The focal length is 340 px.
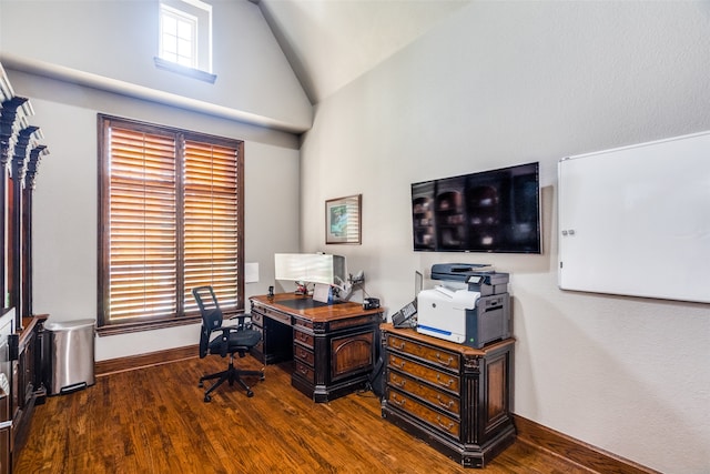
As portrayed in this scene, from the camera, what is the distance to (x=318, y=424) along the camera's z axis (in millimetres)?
2670

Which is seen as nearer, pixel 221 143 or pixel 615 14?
pixel 615 14

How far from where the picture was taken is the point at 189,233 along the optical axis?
425cm

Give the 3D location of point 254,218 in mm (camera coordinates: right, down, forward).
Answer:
(-1416, -266, 4746)

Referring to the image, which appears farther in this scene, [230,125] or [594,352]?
[230,125]

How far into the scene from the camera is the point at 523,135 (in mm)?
2502

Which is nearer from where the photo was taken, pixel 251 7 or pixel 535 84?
pixel 535 84

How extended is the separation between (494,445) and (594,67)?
2561 millimetres

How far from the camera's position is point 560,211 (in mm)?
2256

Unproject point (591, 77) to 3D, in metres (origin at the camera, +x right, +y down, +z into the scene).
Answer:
(1.52, -1.02, 2.15)

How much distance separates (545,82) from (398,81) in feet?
4.87

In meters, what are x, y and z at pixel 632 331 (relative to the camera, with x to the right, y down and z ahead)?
(1.64, 0.56, 1.99)

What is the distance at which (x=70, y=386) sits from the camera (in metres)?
3.23

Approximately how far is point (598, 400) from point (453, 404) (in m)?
0.89

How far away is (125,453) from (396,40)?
414cm

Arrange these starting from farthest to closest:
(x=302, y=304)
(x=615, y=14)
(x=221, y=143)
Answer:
(x=221, y=143), (x=302, y=304), (x=615, y=14)

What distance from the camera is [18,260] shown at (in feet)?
9.42

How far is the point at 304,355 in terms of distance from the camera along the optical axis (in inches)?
126

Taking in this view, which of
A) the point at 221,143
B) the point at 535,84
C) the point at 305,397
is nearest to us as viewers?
the point at 535,84

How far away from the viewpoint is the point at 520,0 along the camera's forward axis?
2479 mm

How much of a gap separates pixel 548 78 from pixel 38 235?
473 centimetres

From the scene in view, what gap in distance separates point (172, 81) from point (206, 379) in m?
3.22

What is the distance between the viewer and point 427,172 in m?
3.18
